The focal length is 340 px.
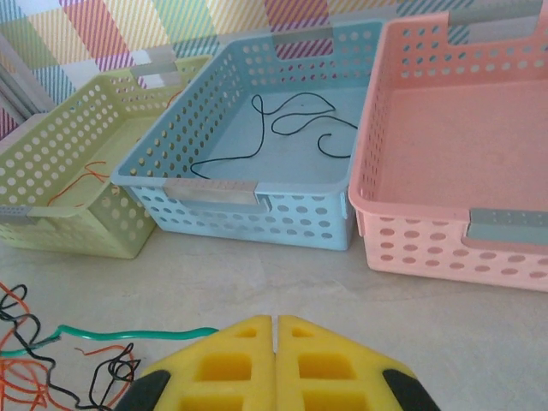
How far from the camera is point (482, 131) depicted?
32.8cm

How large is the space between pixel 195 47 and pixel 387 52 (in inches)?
12.71

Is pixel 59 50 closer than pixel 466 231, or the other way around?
pixel 466 231

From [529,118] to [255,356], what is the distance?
0.380m

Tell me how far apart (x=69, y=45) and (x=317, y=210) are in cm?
61.6

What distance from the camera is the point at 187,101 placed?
1.245 feet

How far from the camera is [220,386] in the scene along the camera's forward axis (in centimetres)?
5.9

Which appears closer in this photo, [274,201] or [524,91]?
[274,201]

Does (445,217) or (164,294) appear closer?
(445,217)

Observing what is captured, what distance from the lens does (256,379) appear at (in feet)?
0.198

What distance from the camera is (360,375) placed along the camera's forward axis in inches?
2.43

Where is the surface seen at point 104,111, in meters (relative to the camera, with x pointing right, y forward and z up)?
(-0.260, 0.523, 0.149)

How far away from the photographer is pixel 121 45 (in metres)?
0.578

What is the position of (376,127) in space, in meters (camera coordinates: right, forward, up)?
(0.092, 0.290, 0.069)

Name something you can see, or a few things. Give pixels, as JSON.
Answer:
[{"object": "black wire", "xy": [291, 120]}, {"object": "green cable", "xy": [128, 336]}]

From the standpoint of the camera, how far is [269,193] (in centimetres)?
22.8

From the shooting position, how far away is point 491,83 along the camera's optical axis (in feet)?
1.238

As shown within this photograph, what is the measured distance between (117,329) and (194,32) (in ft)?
1.478
